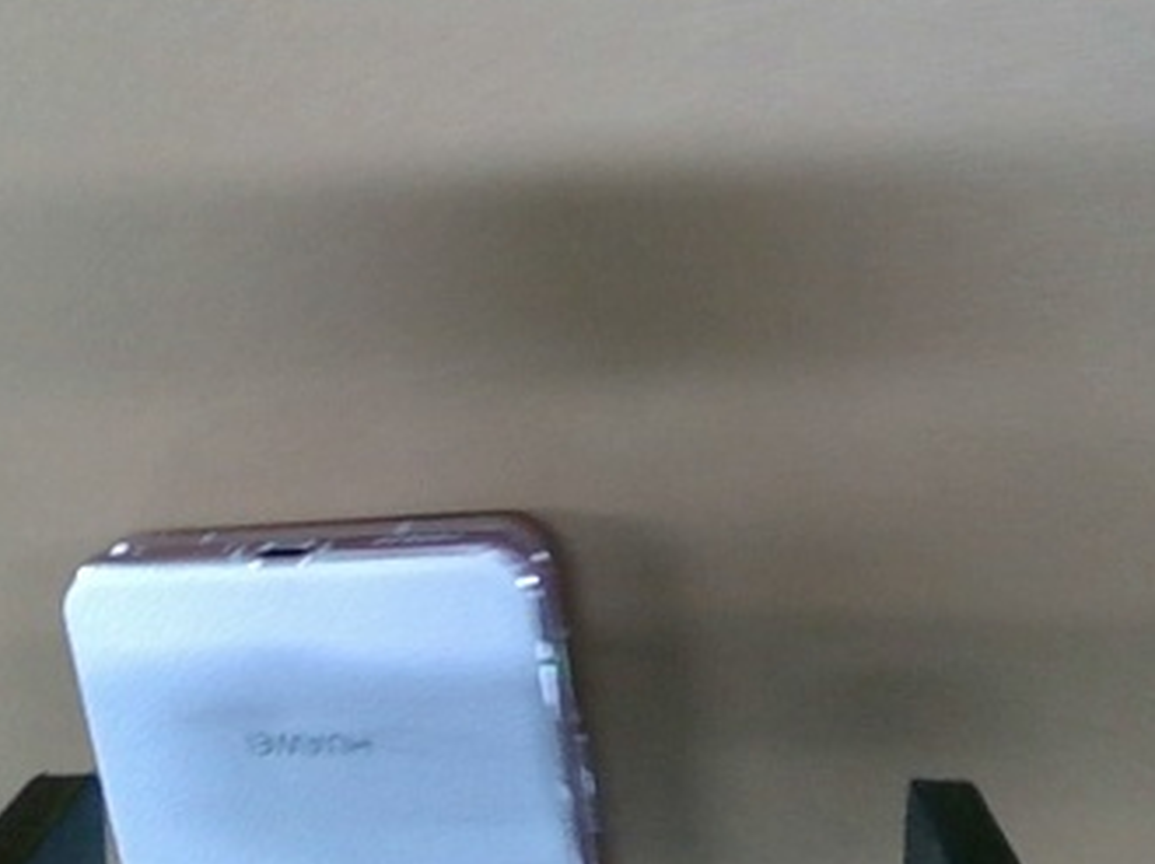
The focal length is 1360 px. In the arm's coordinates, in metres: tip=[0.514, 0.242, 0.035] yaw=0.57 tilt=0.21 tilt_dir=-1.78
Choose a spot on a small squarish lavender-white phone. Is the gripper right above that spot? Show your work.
Small squarish lavender-white phone: at (355, 788)
Spot straight below the gripper: (548, 693)
Error right in the image ≈ -0.030 m
Error up in the image ≈ -0.017 m
Image right, in the arm's axes = (cos(yaw), sin(yaw)) = (cos(0.57), sin(0.57)) = (0.842, 0.540)
Image up, in the arm's axes = (-sin(yaw), cos(yaw)) = (-0.540, 0.842)
Move = error right × image right + error up × image up = -0.030 × (0.842, 0.540) + (-0.017) × (-0.540, 0.842) = (-0.016, -0.031) m
New position = tip + move = (0.514, 0.242) + (-0.016, -0.031) = (0.498, 0.211) m
Length of the move = √((-0.016)² + (-0.031)²) = 0.035 m
Lined up (within 0.02 m)? 0.035 ≥ 0.02, so no
